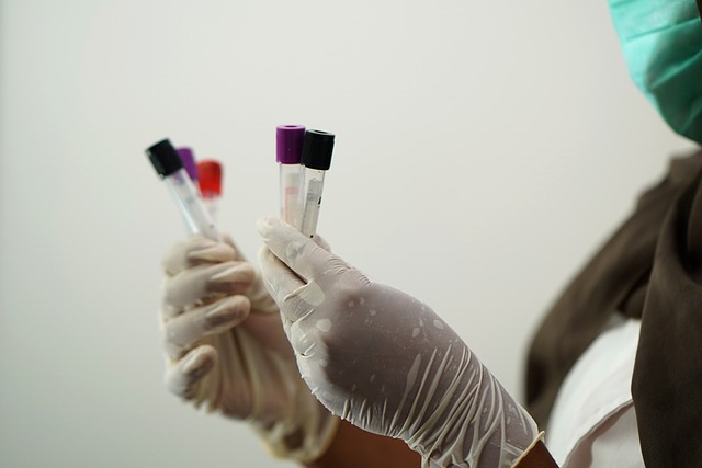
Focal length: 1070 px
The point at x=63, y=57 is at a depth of 778 millimetres.
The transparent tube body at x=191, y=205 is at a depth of 622 millimetres.
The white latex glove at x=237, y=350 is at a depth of 719 millimetres.
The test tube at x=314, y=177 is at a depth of 542 millimetres.
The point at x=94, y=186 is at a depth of 801 millimetres.
